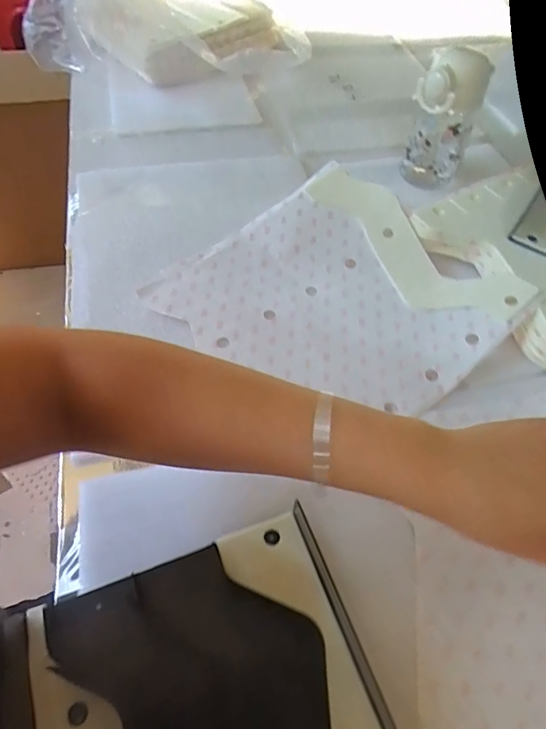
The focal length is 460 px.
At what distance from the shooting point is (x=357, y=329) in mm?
444

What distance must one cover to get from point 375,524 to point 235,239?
32.5cm

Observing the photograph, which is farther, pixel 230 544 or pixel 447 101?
pixel 447 101

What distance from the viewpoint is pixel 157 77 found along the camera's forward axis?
68.1 cm

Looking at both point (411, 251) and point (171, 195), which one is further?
point (171, 195)

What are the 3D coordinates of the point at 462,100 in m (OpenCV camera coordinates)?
(0.211, -0.294, 0.514)

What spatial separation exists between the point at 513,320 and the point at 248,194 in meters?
0.340

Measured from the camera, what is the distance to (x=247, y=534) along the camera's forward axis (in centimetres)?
32.6

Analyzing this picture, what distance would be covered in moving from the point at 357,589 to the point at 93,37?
86.7cm

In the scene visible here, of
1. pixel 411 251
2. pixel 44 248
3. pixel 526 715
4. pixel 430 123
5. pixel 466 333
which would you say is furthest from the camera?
pixel 44 248

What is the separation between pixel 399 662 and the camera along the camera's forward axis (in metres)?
0.293

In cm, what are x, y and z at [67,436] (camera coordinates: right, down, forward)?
(-10.9, 3.8, 24.6)

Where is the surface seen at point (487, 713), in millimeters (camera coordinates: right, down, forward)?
(129, 210, 277)

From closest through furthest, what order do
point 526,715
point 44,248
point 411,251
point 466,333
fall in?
point 526,715 < point 466,333 < point 411,251 < point 44,248

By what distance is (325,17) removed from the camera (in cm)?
104.7

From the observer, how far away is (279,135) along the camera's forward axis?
691 millimetres

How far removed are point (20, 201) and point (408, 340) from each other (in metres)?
1.238

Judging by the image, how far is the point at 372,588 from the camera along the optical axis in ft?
1.036

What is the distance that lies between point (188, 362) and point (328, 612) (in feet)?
0.644

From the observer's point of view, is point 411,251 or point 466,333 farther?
point 411,251

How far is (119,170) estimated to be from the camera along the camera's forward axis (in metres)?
0.573

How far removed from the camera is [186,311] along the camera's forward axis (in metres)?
0.442

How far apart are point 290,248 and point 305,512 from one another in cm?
27.8
